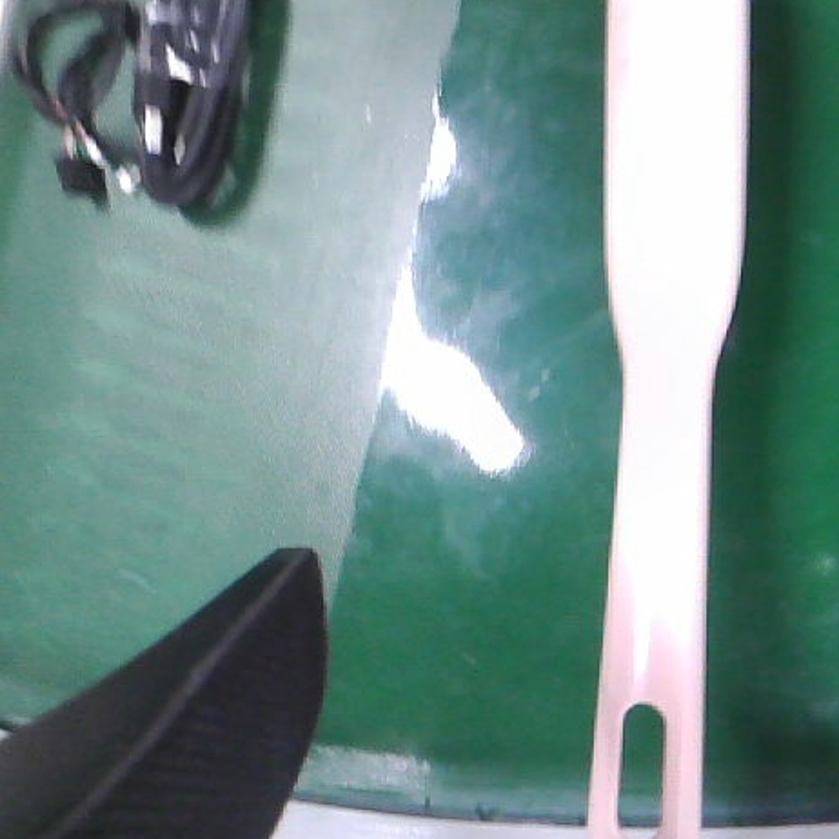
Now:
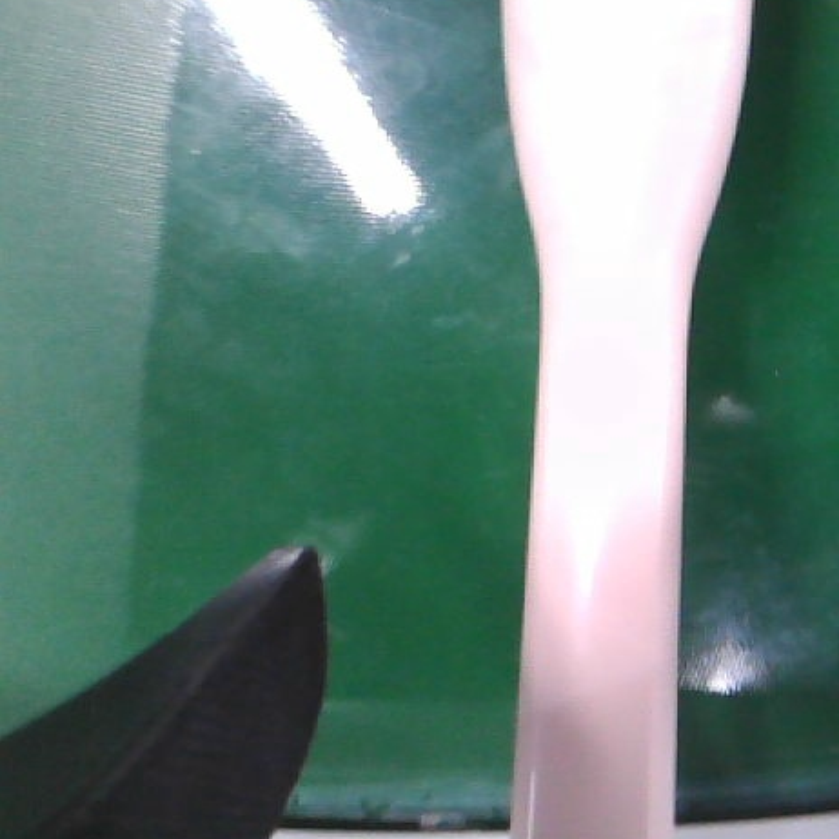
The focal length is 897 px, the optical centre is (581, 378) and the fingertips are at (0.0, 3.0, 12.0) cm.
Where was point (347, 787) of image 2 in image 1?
[467, 793]
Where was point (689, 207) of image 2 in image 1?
[712, 325]
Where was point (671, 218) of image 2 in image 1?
[699, 334]
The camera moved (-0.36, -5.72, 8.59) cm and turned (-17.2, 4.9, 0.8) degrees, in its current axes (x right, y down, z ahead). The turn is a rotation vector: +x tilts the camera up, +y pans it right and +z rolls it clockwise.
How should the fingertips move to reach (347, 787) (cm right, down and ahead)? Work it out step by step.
Same point in image 1: (467, 793)
Lens distortion: small
Corrected for the turn = (467, 793) rotated by (17.2, -4.9, -0.8) degrees = (404, 503)
Parallax in y = 503 − 787 = -284 px
Pixels from centre = 503 − 378 = 125 px
Depth = (focal length × move down − pixels from centre × move ahead) ÷ parallax = (897 × (-5.72) − 125 × 8.59) ÷ (-284) = (-5130.84 − 1073.75) ÷ (-284) = -6204.59 ÷ (-284) = 21.8 cm
Right of the camera = (x − centre x) × depth ÷ focal length = (347 − 581) × 21.8 ÷ 897 = -5.7 cm
Down from the camera = (y − centre y) × depth ÷ focal length = (787 − 378) × 21.8 ÷ 897 = 9.9 cm
Offset = (right, down, depth) − fingertips = (-5.7, 9.9, 21.8) − (0.0, 3.0, 12.0) = (-5.7, 6.9, 9.8) cm
Between the fingers? no
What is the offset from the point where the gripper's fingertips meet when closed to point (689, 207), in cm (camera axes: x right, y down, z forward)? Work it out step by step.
Same point in image 1: (712, 325)
Lens distortion: small
Corrected for the turn = (712, 325) rotated by (17.2, -4.9, -0.8) degrees = (637, 41)
Parallax in y = 41 − 207 = -166 px
Pixels from centre = 41 − 378 = -337 px
Depth = (focal length × move down − pixels from centre × move ahead) ÷ parallax = (897 × (-5.72) − (-337) × 8.59) ÷ (-166) = (-5130.84 − (-2894.83)) ÷ (-166) = -2236.01 ÷ (-166) = 13.5 cm
Right of the camera = (x − centre x) × depth ÷ focal length = (689 − 581) × 13.5 ÷ 897 = 1.6 cm
Down from the camera = (y − centre y) × depth ÷ focal length = (207 − 378) × 13.5 ÷ 897 = -2.6 cm
Offset = (right, down, depth) − fingertips = (1.6, -2.6, 13.5) − (0.0, 3.0, 12.0) = (1.6, -5.6, 1.5) cm
Between the fingers? no
